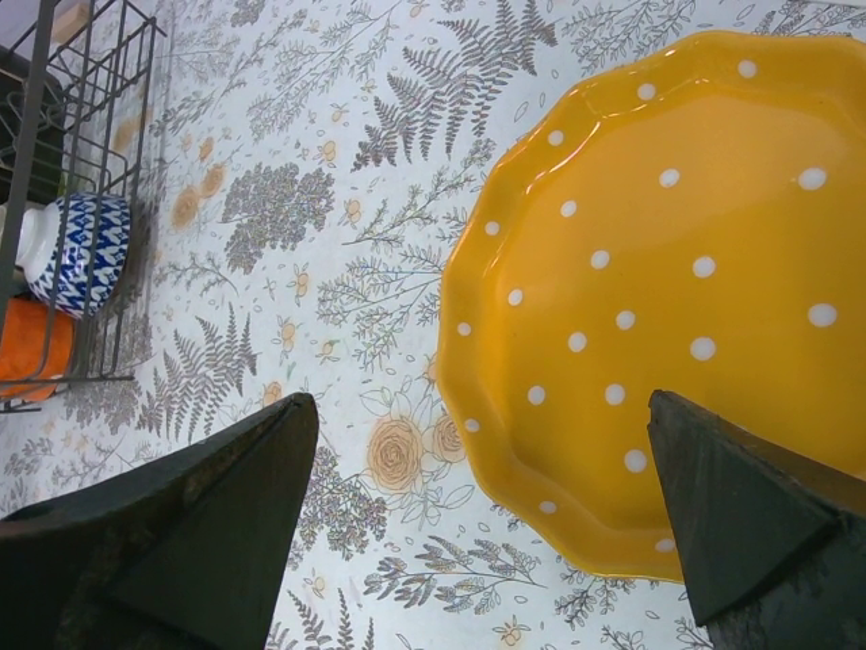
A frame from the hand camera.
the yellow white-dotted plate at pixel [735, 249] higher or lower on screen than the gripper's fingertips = higher
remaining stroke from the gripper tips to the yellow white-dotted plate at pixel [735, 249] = 7.1 cm
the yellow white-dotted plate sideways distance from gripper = right: 8.8 cm
